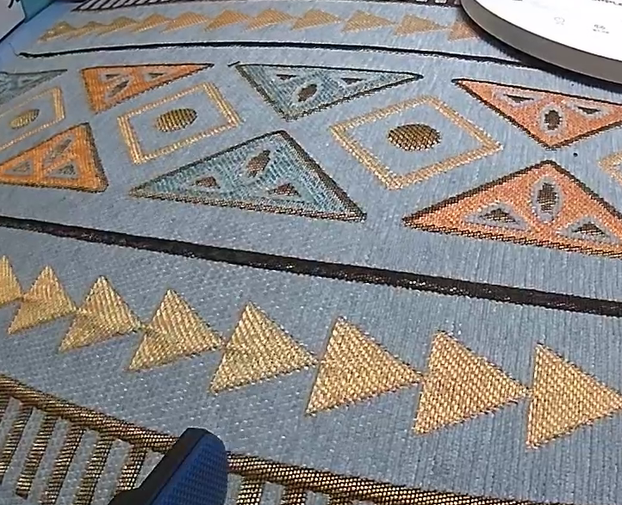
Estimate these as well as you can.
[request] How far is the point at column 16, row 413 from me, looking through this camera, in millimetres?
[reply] 135 millimetres
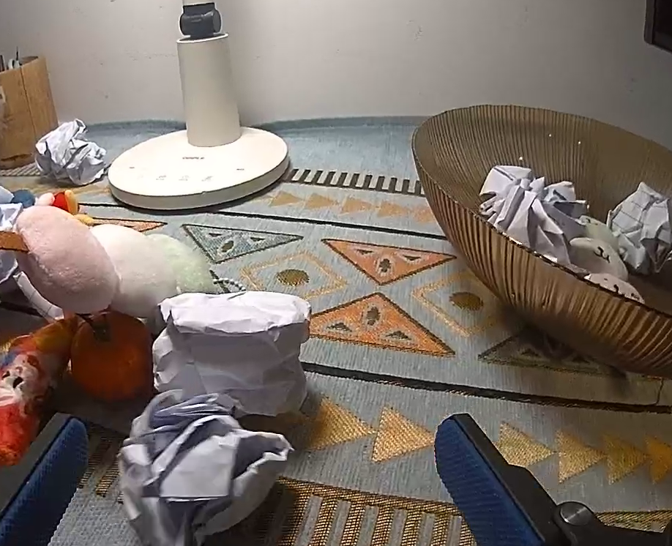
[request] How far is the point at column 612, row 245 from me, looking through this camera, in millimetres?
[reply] 252 millimetres
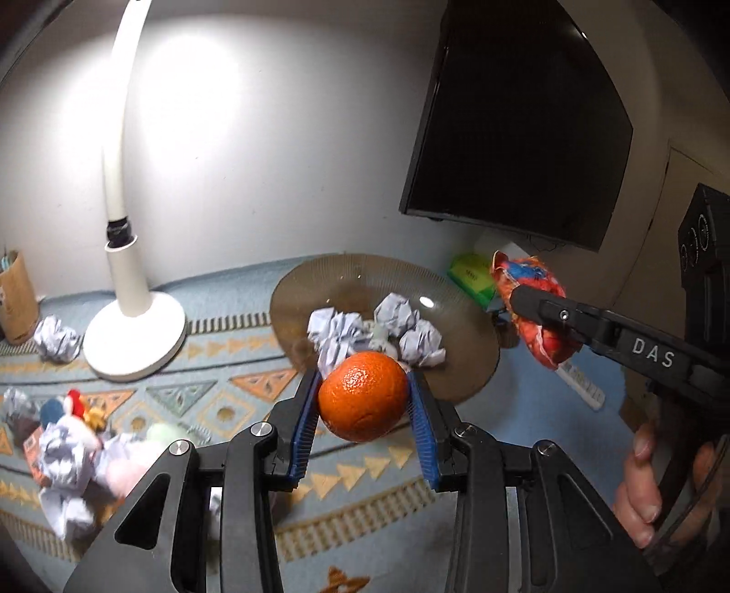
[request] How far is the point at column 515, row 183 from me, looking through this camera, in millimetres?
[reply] 388 millimetres
